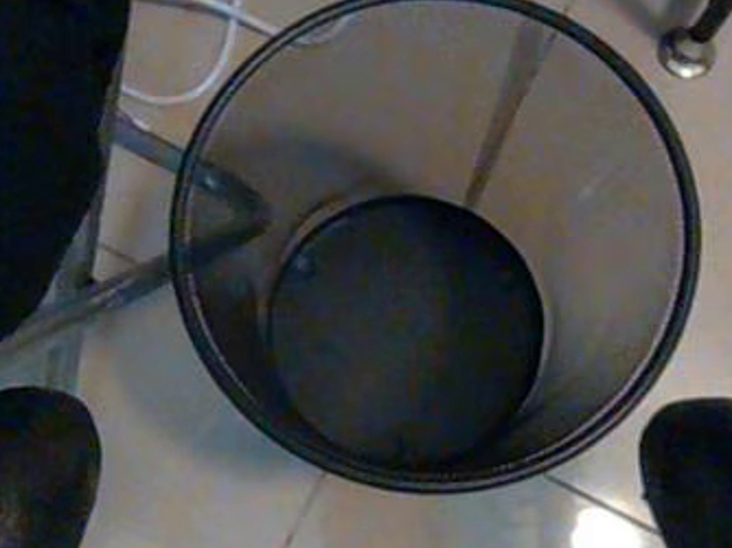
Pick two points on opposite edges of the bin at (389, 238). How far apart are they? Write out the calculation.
Actual span ≈ 25.6 cm
Opposite edges: (169, 238), (700, 238)
Span in the image = 700 - 169 = 531 px
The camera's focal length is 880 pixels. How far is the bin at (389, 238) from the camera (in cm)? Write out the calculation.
Distance = focal length · actual span / span in the image = 880 · 25.6 / 531 = 42.4 cm
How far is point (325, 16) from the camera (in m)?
0.453
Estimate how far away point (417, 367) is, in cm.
68.7
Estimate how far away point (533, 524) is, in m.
0.663
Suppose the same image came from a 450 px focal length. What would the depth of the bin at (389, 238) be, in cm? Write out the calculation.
Distance = focal length · actual span / span in the image = 450 · 25.6 / 531 = 21.7 cm
